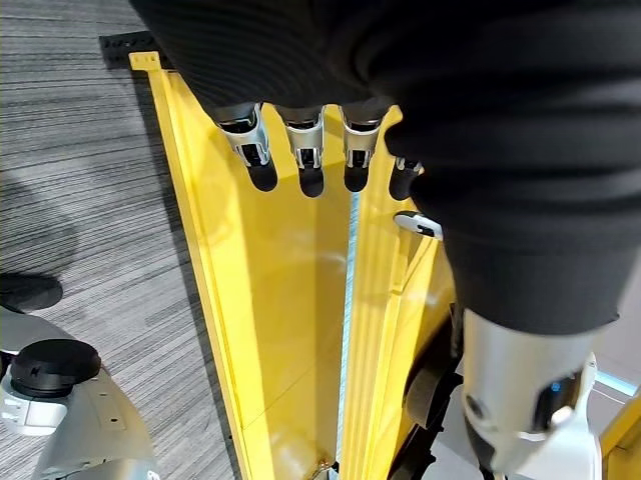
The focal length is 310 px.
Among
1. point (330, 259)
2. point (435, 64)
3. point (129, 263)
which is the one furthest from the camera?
point (330, 259)

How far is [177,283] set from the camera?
780 mm

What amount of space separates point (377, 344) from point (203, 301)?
0.419m

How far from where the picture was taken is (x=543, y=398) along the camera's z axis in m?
0.080

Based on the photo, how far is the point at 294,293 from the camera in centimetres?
81.5

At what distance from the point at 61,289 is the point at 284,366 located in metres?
0.530

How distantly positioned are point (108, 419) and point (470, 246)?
34.2cm

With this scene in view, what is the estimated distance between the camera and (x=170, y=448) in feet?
2.974

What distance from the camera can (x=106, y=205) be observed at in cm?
61.7

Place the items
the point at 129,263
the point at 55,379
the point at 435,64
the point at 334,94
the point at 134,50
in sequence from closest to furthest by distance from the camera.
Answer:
the point at 435,64
the point at 334,94
the point at 55,379
the point at 134,50
the point at 129,263

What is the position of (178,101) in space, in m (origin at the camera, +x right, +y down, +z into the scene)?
(-0.219, -0.231, 0.464)

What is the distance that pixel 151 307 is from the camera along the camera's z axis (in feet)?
2.438

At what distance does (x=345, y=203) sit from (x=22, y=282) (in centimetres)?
70.0

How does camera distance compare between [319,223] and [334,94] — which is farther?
[319,223]

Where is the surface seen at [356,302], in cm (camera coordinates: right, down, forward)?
(3.0, 4.7, 33.3)

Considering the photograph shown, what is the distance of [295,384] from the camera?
3.107 feet

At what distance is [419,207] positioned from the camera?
0.072 metres

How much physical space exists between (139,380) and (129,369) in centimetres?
4.8

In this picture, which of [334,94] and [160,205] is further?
[160,205]

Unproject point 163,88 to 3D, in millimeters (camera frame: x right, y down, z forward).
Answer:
(-237, -247, 456)

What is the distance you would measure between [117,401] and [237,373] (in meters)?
0.429

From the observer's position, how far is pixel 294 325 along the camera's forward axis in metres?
0.856

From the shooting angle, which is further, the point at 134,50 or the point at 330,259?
the point at 330,259
